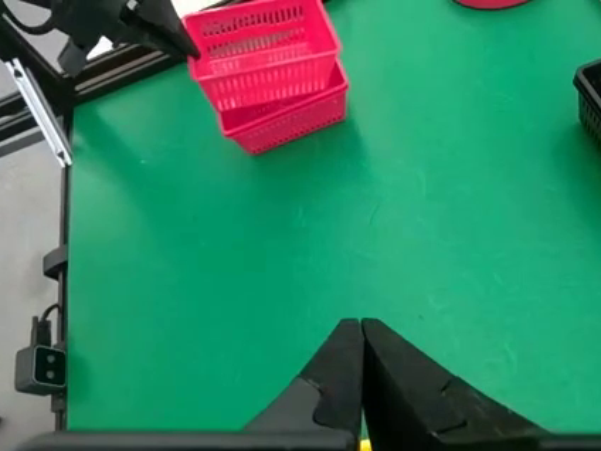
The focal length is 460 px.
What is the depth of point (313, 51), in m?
0.549
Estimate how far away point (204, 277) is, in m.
0.511
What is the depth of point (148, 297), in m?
0.521
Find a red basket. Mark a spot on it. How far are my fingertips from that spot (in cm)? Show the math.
Where the fingertips would meet: pixel (356, 335), depth ~ 10.9 cm
Red basket: pixel (265, 41), depth ~ 56.4 cm
Ahead = object depth - fingertip depth = 56.4 - 10.9 = 45.5 cm
Right of the fingertips ~ -6.8 cm
Down from the fingertips ~ -28.4 cm
Straight-line distance = sqrt(ahead**2 + right**2 + down**2) = sqrt(45.5**2 + (-6.8)**2 + (-28.4)**2) = 54.1 cm
